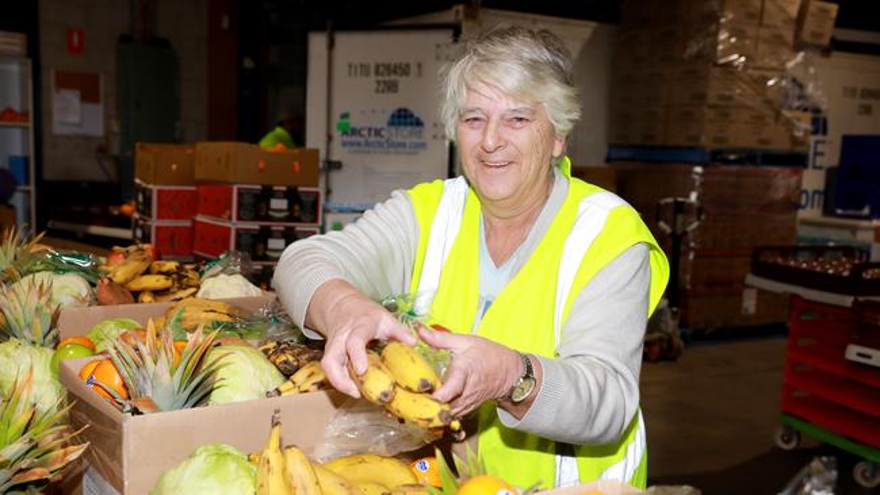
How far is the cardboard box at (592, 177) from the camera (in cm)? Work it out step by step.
Endpoints: (572, 168), (617, 186)
Real size ≈ 40.3 cm
Size in pixels = √((617 − 572)² + (186 − 168)²) = 48 px
Focal length ≈ 810 px
Depth = focal length × real size ÷ size in pixels = 810 × 40.3 ÷ 48 = 680.1 cm
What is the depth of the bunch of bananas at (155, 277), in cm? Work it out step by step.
Endpoints: (98, 284), (201, 280)
Real size ≈ 32.1 cm
Size in pixels = √((201 − 98)² + (284 − 280)²) = 103 px
Depth = focal length × real size ÷ size in pixels = 810 × 32.1 ÷ 103 = 252.4 cm
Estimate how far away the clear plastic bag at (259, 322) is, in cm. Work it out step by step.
Endpoints: (214, 327), (294, 324)
Real size ≈ 18.7 cm
Size in pixels = √((294 − 214)² + (327 − 324)²) = 80 px
Depth = focal length × real size ÷ size in pixels = 810 × 18.7 ÷ 80 = 189.3 cm
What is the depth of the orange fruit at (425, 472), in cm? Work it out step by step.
Endpoints: (430, 456), (430, 486)
Real size ≈ 5.0 cm
Size in pixels = 486 − 456 = 30 px
Depth = focal length × real size ÷ size in pixels = 810 × 5.0 ÷ 30 = 135.0 cm
